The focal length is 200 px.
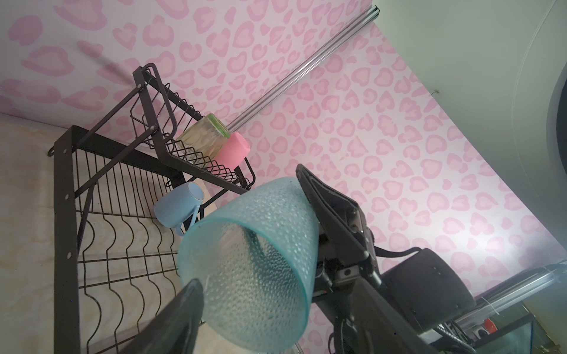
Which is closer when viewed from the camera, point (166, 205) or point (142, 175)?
point (166, 205)

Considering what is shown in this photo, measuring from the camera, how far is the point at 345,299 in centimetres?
17.3

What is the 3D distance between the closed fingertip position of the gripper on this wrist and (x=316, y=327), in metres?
0.87

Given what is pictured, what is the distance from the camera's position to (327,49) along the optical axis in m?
0.80

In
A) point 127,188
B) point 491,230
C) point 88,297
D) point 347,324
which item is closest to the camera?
point 347,324

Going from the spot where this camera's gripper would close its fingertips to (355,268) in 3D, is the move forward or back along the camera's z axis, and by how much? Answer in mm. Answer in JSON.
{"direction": "forward", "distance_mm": 66}

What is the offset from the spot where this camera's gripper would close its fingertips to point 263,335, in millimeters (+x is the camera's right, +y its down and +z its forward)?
(-9, 43, 30)

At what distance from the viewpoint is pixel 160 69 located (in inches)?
19.49

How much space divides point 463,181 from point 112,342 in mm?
1039

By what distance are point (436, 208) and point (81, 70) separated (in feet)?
3.55

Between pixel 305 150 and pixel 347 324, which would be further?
pixel 305 150

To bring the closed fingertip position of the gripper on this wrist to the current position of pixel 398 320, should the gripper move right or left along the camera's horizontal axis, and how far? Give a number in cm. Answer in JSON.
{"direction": "right", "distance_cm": 4.1}

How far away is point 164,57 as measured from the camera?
0.47 metres

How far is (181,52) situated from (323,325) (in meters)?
0.98

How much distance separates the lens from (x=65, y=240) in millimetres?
292

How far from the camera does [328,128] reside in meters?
0.82

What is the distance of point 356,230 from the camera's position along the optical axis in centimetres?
16.0

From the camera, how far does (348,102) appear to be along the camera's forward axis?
0.81 metres

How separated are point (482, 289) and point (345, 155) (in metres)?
0.63

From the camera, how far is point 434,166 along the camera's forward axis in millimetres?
739

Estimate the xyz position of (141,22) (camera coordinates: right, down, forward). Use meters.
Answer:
(-0.268, -0.287, 0.393)

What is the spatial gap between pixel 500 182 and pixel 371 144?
0.44 meters

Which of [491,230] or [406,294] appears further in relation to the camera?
[491,230]

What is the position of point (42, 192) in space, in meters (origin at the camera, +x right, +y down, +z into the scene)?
(-0.409, 0.026, 0.344)

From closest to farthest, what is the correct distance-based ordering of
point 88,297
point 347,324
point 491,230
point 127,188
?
1. point 347,324
2. point 88,297
3. point 127,188
4. point 491,230

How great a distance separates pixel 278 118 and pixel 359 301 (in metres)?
0.83

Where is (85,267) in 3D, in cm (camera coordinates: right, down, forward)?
(-30.7, 13.7, 31.8)
